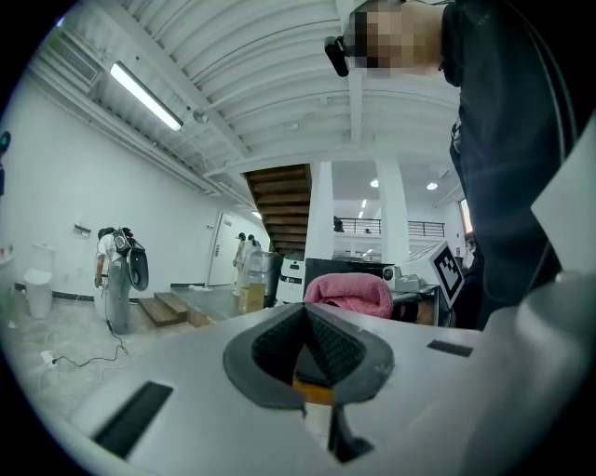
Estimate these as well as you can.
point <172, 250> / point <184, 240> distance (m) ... 0.37
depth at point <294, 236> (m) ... 3.47
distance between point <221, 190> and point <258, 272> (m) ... 2.14
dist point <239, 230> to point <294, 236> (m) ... 2.06
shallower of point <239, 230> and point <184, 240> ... point <184, 240>
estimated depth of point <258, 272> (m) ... 2.69
